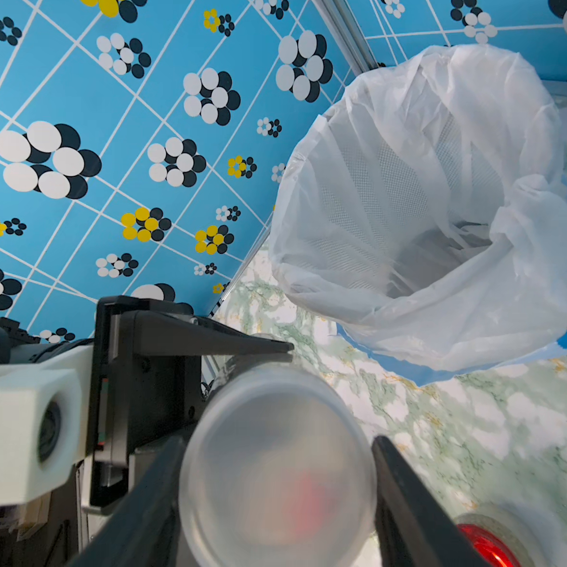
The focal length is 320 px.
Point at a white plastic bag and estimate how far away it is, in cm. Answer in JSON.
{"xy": [412, 190], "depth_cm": 41.4}
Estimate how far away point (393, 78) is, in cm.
30.5
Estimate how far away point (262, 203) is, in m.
0.81
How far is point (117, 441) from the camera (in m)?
0.16
